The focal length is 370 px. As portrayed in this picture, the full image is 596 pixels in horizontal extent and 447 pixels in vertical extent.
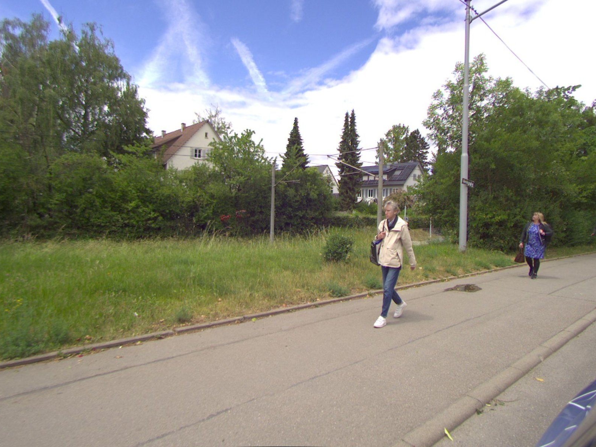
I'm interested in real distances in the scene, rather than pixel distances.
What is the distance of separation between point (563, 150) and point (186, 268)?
19103mm

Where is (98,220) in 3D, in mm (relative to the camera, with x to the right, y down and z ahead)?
(-14176, -211, 25729)

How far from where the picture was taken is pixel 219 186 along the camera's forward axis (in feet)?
97.7

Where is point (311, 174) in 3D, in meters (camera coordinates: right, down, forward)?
(1.29, -4.42, 34.92)

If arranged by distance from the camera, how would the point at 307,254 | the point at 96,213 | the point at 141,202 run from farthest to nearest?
the point at 141,202, the point at 96,213, the point at 307,254

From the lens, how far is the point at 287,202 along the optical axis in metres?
34.7

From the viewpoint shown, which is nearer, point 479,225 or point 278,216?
point 479,225

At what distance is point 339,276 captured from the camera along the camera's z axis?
7.60 metres

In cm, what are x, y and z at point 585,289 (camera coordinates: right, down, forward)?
(617, 136, 823)

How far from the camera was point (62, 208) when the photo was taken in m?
25.9

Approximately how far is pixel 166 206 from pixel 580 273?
82.2 feet

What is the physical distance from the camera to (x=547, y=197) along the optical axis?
17.4 meters

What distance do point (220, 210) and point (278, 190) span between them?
6.47 m

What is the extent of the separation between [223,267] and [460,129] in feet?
36.7

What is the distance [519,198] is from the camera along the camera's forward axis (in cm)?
1537

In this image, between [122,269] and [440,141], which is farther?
[440,141]

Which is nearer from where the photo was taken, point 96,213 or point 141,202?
point 96,213

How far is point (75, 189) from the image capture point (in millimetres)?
25226

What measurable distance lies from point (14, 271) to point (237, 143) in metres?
26.8

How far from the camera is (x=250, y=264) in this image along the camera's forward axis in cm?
775

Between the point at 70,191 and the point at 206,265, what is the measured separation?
73.6 feet

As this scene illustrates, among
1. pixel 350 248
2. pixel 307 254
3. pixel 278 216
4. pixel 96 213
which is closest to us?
pixel 350 248

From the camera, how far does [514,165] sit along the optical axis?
13970 millimetres
